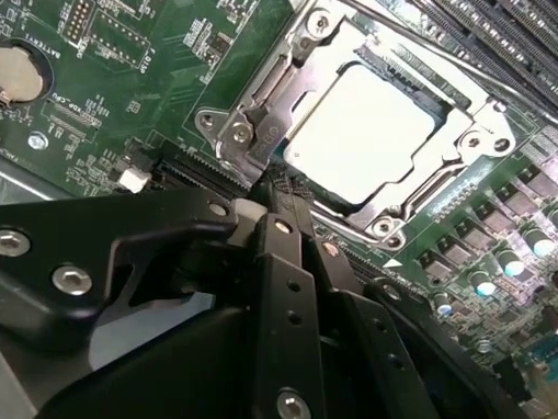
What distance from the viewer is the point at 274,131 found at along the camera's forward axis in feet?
0.515

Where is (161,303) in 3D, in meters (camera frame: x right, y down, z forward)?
(-0.029, 0.023, 0.104)

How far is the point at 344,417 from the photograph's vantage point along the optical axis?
0.074 meters

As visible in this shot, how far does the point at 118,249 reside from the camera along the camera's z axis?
0.081 metres

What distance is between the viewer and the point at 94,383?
0.192 ft

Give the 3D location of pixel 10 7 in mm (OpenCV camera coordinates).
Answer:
(-91, -69, 142)

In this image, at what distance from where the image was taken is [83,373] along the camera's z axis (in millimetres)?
65

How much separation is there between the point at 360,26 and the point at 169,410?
0.125 meters

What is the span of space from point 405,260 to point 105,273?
0.496 ft

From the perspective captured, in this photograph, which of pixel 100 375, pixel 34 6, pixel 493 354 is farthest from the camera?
pixel 493 354

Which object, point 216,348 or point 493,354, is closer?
point 216,348

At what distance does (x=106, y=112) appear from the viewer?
161mm

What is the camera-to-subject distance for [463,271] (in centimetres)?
20.0

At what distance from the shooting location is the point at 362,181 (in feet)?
0.548

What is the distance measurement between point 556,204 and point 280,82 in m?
0.121

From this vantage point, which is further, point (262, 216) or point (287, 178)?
point (287, 178)
